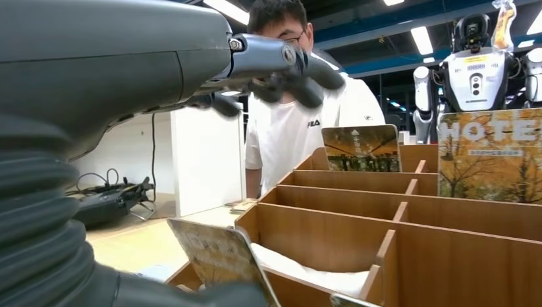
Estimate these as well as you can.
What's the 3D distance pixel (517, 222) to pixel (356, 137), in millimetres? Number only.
97
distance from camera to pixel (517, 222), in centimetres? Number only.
13.5
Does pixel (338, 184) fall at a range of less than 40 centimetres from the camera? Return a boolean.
true
